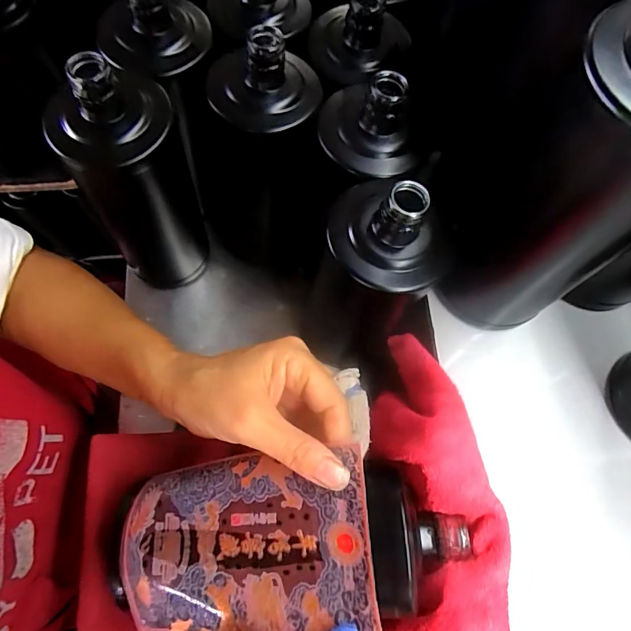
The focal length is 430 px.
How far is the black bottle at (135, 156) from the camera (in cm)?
32.8
